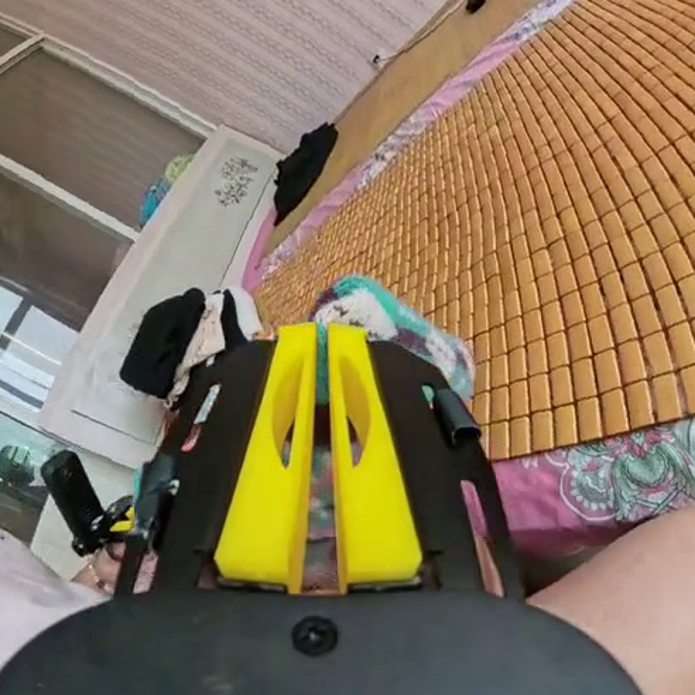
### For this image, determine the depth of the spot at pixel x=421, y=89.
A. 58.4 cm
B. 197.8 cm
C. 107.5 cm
C

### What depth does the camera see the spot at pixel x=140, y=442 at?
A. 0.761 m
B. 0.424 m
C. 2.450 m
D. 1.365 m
D

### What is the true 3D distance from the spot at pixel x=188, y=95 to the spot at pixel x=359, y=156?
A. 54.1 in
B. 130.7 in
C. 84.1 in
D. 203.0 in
A

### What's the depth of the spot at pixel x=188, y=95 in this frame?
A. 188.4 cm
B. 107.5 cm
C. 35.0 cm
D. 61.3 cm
A

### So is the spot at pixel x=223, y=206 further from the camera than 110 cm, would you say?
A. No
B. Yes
B

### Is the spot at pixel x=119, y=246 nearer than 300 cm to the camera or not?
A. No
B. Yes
B

